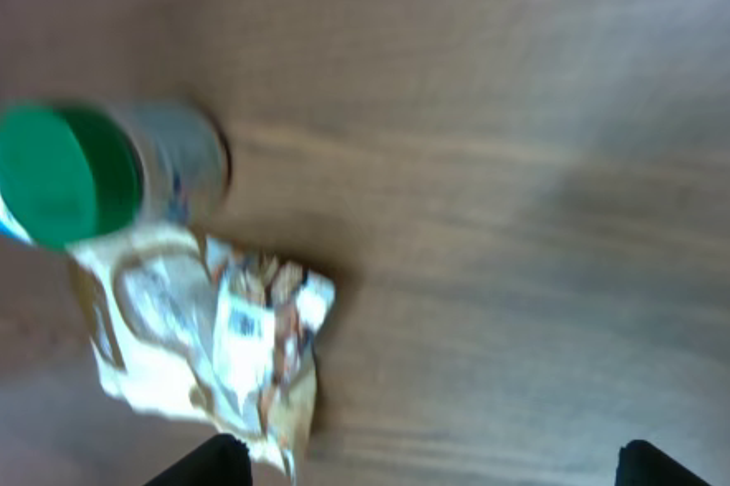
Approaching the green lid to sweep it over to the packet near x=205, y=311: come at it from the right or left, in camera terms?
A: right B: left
B
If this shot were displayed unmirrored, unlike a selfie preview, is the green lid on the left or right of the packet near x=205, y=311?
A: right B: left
B
